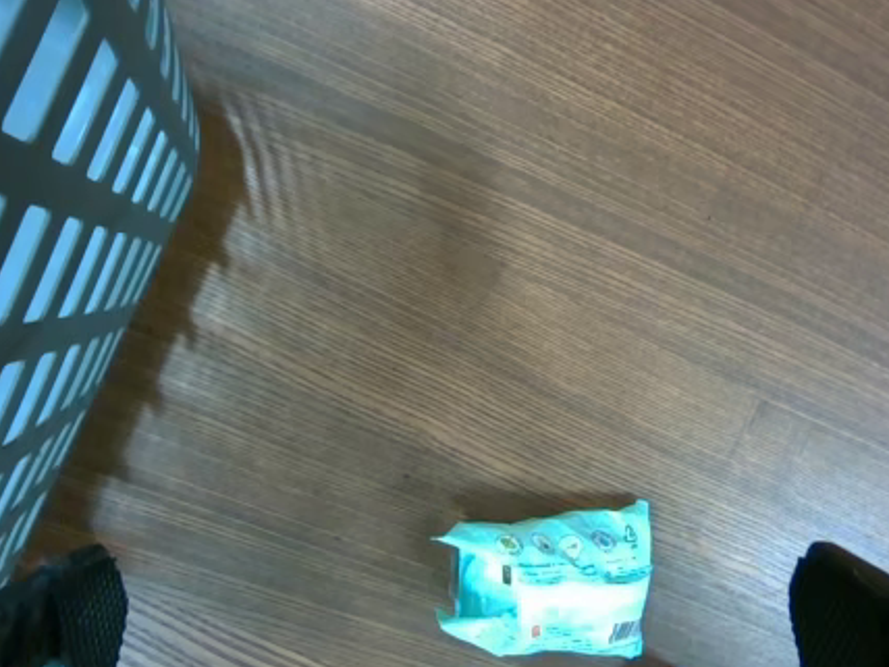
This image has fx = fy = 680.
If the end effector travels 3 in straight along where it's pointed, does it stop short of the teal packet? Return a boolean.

True

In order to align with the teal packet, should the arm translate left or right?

Right.

